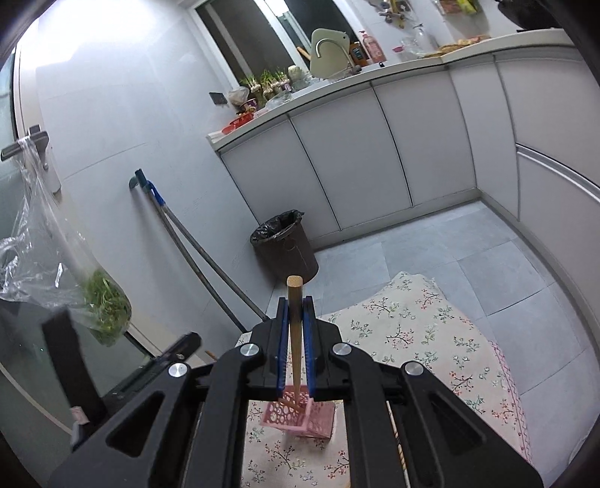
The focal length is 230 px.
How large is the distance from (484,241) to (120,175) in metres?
1.37

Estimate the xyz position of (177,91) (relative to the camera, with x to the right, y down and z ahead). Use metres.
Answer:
(-0.583, -0.765, 0.829)

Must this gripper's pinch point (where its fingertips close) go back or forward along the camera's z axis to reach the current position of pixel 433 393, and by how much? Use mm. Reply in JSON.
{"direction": "back", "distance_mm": 81}

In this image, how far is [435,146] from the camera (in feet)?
2.83

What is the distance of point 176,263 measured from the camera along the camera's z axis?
0.67 m

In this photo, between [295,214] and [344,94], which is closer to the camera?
[344,94]

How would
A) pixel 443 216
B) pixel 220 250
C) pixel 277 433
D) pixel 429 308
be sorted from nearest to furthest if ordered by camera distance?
pixel 277 433
pixel 429 308
pixel 220 250
pixel 443 216

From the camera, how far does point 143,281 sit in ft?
1.75

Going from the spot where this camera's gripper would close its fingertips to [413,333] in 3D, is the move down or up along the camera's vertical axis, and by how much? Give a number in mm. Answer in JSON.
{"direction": "down", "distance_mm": 123}

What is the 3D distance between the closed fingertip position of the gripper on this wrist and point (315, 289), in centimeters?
93.8

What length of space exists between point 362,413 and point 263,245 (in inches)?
38.78

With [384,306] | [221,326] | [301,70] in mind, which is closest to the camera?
[384,306]

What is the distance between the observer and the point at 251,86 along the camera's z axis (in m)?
1.32

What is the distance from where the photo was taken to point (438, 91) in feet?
2.34

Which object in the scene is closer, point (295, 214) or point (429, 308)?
point (429, 308)

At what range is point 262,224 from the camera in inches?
49.09

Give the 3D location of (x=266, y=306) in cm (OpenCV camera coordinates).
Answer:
(-14.1, 28.4, 108.5)

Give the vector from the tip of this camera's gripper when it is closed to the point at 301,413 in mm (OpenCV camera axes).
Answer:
(6, 199, 138)

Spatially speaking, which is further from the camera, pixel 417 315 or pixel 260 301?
pixel 260 301

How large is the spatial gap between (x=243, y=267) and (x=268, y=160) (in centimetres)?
51.5

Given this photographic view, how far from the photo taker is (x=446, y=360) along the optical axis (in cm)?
29.0

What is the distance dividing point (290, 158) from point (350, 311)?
79.2 cm

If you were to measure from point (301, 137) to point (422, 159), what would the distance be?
1.912ft

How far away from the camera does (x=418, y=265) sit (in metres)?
0.86

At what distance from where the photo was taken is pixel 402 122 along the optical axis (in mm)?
842

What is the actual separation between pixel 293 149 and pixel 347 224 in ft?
1.55

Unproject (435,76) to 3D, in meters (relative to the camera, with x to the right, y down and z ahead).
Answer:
(0.627, -0.767, 0.672)
